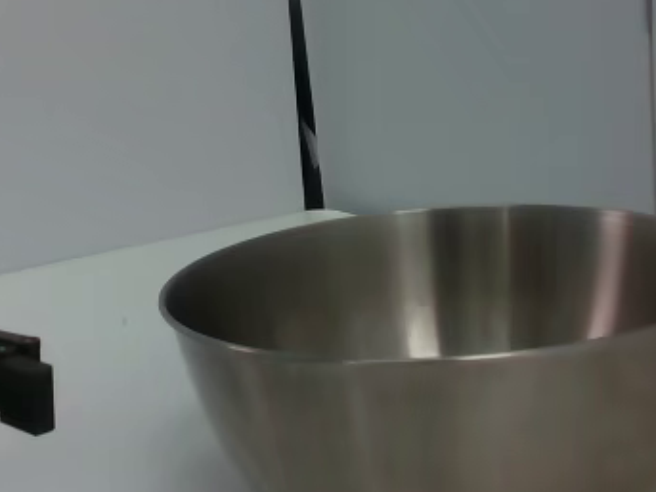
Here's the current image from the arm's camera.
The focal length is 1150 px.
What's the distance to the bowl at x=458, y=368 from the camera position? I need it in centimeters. 35.2 centimeters
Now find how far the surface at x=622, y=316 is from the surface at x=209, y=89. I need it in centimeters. 59.3 centimeters
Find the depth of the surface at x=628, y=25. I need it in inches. 28.2 inches
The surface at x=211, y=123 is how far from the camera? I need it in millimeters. 1025 millimeters
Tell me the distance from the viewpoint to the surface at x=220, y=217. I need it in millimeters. 1045 millimeters
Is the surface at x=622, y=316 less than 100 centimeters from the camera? yes
